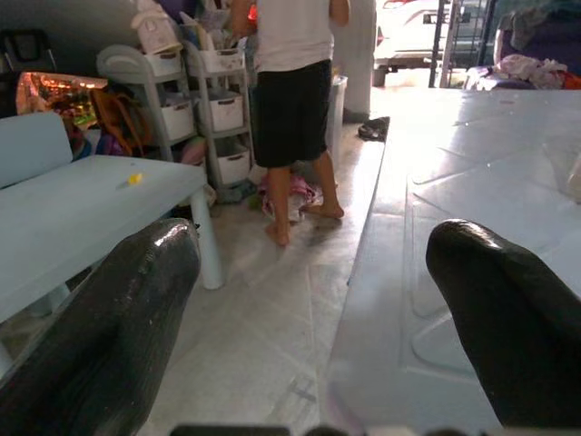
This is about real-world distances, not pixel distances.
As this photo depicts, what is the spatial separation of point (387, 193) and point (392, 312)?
0.16 metres

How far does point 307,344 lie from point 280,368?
0.11 meters

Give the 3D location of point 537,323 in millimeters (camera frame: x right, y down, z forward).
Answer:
(43, 19, 65)

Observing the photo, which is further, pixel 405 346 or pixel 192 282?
pixel 405 346

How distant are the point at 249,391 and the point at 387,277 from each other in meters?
0.87

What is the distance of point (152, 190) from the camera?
1.03 meters

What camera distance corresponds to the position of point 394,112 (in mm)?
641

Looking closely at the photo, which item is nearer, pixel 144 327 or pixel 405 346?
pixel 144 327

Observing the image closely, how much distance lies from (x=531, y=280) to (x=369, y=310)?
13.5 cm

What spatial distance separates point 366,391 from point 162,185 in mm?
993

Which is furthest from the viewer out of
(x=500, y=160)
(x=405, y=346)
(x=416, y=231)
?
(x=500, y=160)

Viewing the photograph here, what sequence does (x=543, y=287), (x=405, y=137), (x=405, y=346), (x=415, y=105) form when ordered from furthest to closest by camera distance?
(x=415, y=105) > (x=405, y=137) > (x=405, y=346) > (x=543, y=287)

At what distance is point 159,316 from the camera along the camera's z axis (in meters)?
0.07

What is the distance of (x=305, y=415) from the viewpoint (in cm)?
90.9

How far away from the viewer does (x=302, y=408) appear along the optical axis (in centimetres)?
92.6

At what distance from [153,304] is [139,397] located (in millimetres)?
17

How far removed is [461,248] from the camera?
0.291 feet

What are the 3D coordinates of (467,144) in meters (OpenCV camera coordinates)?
(0.215, -0.090, 0.456)

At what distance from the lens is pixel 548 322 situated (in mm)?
63

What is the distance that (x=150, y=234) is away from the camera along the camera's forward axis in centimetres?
8.2

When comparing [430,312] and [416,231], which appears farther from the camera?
[416,231]

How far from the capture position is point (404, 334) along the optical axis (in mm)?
181

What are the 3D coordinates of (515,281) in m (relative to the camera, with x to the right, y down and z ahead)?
(0.043, 0.012, 0.071)
